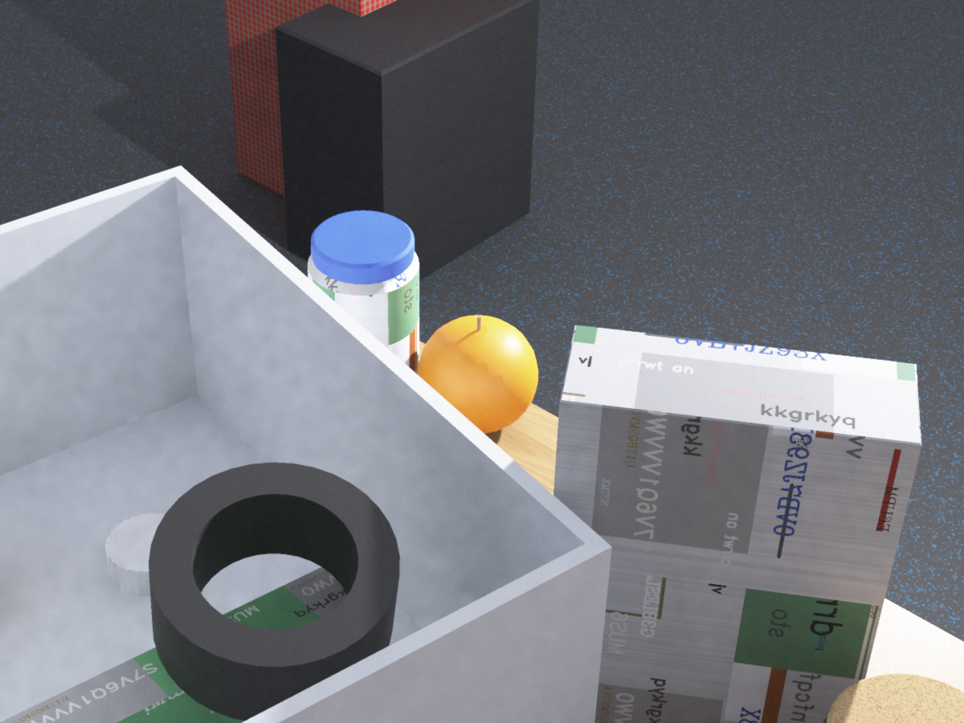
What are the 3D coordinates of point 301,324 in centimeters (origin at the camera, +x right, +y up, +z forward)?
(-9.9, 2.1, 91.9)

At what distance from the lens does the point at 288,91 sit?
7.535 feet

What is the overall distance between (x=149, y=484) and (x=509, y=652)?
0.36 meters

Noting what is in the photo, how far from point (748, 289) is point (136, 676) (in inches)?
68.85

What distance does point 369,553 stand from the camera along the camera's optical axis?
0.78 m

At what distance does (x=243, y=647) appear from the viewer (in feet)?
2.41

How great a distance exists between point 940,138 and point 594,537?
2196mm

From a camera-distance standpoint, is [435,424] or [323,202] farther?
[323,202]

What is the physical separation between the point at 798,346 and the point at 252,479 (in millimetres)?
1618

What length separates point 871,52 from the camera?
3024mm

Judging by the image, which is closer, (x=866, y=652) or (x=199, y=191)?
(x=866, y=652)

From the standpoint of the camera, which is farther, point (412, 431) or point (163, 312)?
point (163, 312)

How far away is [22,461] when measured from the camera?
103.3 cm

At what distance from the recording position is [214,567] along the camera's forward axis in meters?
0.81

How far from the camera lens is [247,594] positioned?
37.50 inches

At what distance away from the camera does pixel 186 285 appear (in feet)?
3.41

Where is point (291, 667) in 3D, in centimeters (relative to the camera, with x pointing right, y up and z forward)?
(-8.3, -13.4, 73.1)
